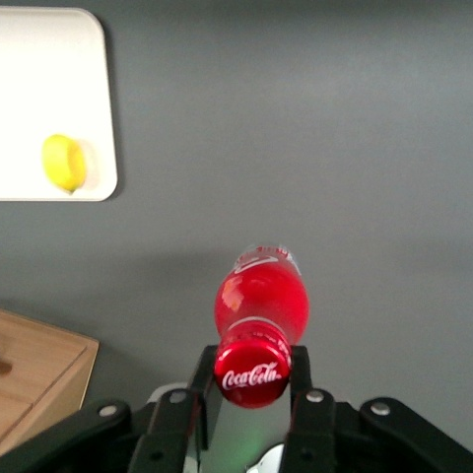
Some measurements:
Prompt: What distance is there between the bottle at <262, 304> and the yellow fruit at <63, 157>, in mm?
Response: My estimate is 470 mm.

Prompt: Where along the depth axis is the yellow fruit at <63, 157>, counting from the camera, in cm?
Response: It's roughly 52.4 cm from the lens.

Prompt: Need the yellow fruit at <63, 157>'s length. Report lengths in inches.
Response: 3.2 in or so.

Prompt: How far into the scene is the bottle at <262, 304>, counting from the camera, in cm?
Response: It's about 18.1 cm away.

